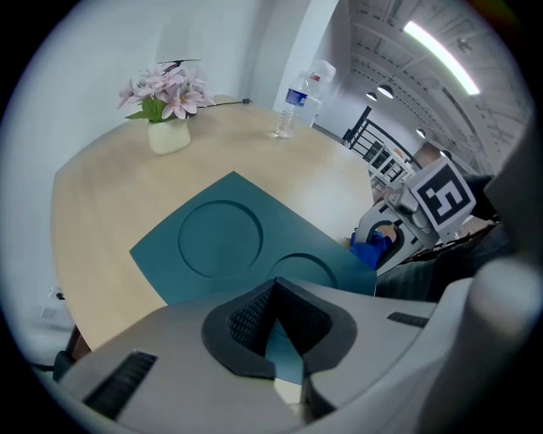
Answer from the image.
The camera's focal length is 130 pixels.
Query: Estimate how far the spot at pixel (337, 160) lies from the spot at pixel (284, 245) in the physical scene. (Unit: cm)
Result: 46.4 cm
Query: Estimate how far the spot at pixel (345, 182) lies from the spot at pixel (305, 187) in the physical scene. (Unit: cm)
Result: 17.2 cm
Query: Estimate how far the spot at pixel (209, 208) lies from the spot at pixel (213, 264) in the physical scene. (Unit: cm)
Result: 5.9 cm
Query: Of the spot at pixel (284, 245) and the spot at pixel (337, 160), which lies nearer to the camera?
Result: The spot at pixel (284, 245)
